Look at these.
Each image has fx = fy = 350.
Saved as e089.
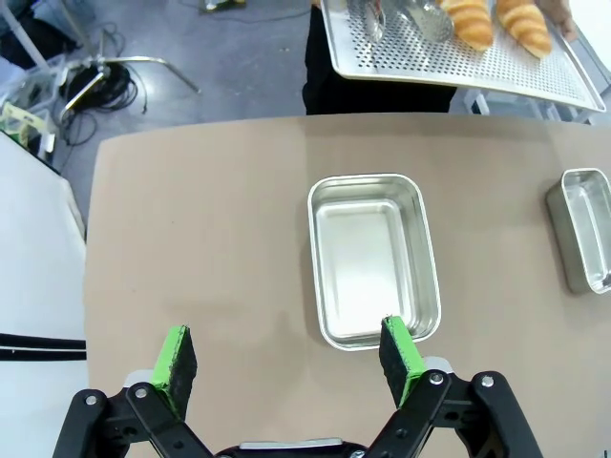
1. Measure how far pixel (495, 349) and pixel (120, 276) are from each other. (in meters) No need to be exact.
approx 0.48 m
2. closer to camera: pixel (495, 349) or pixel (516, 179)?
Pixel (495, 349), it seems.
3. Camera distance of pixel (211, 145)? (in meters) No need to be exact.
It's 0.44 m away.
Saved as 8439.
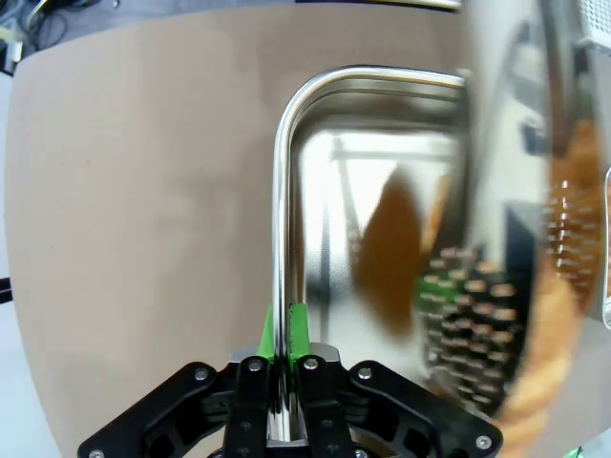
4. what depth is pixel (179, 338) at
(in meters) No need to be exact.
Looks like 0.30 m.
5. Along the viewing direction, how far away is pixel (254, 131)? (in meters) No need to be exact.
Estimated at 0.29 m.
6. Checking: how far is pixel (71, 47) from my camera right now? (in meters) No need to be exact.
0.28 m or so.
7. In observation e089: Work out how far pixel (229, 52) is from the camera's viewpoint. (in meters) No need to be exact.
Somewhere near 1.56 m.
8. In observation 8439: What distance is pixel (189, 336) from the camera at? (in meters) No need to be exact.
0.30 m or so.
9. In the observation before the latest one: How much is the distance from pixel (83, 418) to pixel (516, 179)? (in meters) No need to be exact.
That's roughly 0.53 m.
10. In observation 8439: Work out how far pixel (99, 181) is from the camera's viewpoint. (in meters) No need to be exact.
Approximately 0.29 m.
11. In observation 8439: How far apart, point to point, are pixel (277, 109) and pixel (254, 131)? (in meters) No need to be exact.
About 0.03 m apart.
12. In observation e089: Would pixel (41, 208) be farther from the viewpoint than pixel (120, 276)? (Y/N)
Y
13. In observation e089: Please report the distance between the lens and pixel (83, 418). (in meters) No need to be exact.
Depth: 0.08 m.
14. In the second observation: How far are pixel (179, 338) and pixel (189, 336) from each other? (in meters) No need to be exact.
About 0.01 m.
